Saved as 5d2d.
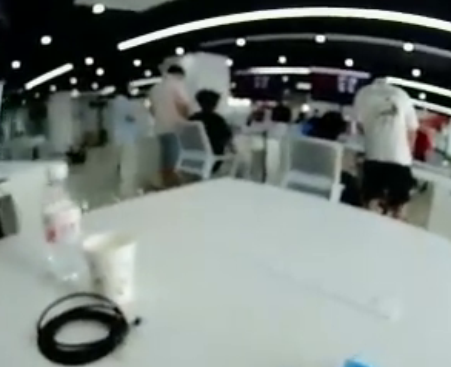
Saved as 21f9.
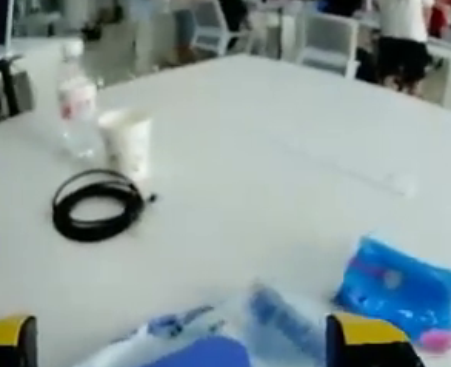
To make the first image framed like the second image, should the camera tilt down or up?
down
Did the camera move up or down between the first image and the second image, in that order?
down
